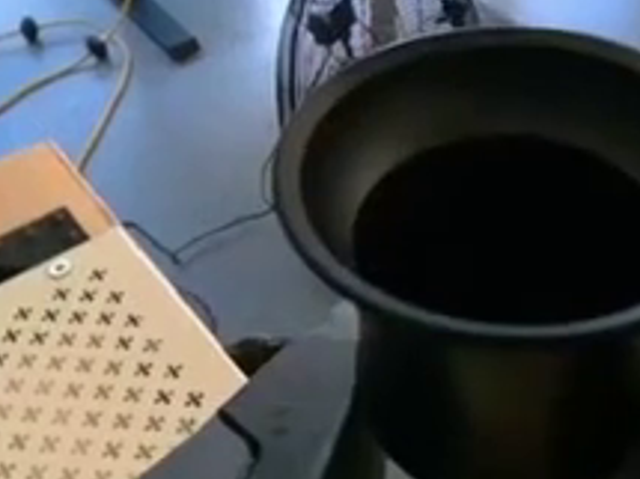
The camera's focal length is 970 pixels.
Let me know the depth of the cup seen at (x=513, y=206).
a) 96 mm b) 53 mm

a

Let me know the depth of the surface at (x=409, y=1).
a) 2349 mm b) 1644 mm c) 3358 mm

b

Let me know the depth of the surface at (x=78, y=233).
a) 295 mm b) 622 mm c) 1315 mm

b

Let me know the depth of the surface at (x=355, y=239).
a) 90 mm b) 47 mm c) 24 mm

a

